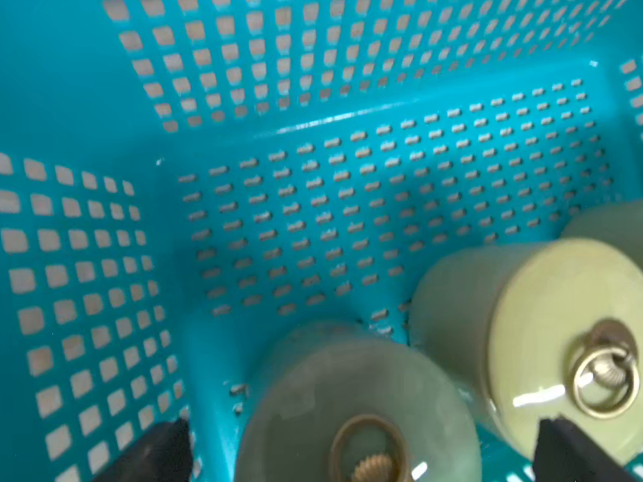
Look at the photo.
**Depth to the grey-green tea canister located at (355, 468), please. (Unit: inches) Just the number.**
5.1

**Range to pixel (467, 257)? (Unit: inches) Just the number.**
7.9

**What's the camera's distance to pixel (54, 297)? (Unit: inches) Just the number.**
5.5

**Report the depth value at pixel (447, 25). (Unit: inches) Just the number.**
7.3

